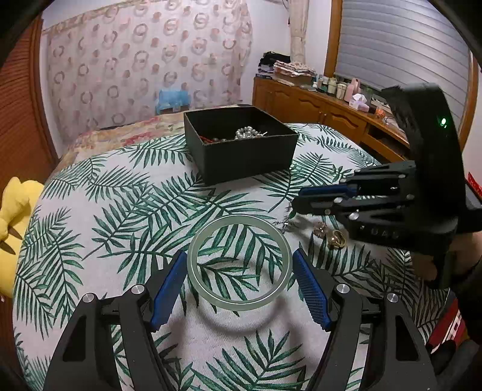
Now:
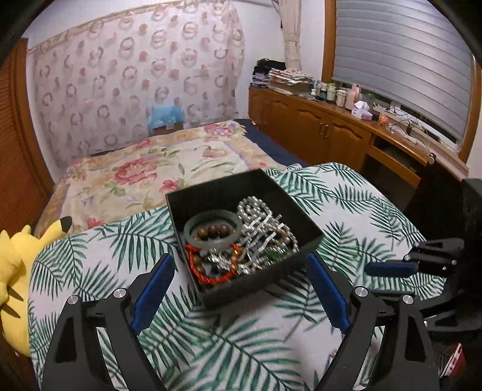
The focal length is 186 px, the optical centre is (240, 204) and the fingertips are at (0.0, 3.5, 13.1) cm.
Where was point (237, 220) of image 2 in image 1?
[234, 137]
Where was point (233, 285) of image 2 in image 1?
[228, 142]
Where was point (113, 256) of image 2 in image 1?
[130, 161]
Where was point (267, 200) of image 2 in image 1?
[259, 130]
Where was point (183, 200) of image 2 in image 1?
[197, 121]
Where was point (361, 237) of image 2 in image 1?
[338, 165]
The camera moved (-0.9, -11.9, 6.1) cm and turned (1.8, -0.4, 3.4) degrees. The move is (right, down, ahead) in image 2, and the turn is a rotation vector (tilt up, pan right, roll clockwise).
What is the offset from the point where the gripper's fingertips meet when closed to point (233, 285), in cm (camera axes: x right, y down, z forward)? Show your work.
Same point in image 1: (228, 142)
Lens distortion: small
Corrected for the turn = (228, 142) rotated by (-1.8, 0.4, -3.4) degrees = (226, 149)
Parallax in y = 149 - 285 = -136 px
Pixels from centre = 149 - 204 = -55 px
Depth = (focal length * move down - pixels from centre * move ahead) / parallax = (186 * (-11.9) - (-55) * 6.1) / (-136) = (-2213.4 - (-335.5)) / (-136) = -1877.9 / (-136) = 13.8 cm
Right of the camera ≈ -0.6 cm
Down from the camera ≈ 6.5 cm
From the fingertips = (right, down, depth) - fingertips = (-0.6, 6.5, 13.8) - (0.0, 3.5, 13.1) = (-0.6, 3.0, 0.7) cm
Would the fingertips close on that exact spot? no
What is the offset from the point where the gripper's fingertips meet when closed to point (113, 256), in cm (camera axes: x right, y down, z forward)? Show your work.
Same point in image 1: (130, 161)
Lens distortion: too large to triangulate
Estimated depth ≈ 19.6 cm
Right of the camera ≈ -16.9 cm
Down from the camera ≈ 6.9 cm
From the fingertips = (right, down, depth) - fingertips = (-16.9, 6.9, 19.6) - (0.0, 3.5, 13.1) = (-16.9, 3.4, 6.5) cm
Would the fingertips close on that exact spot? no
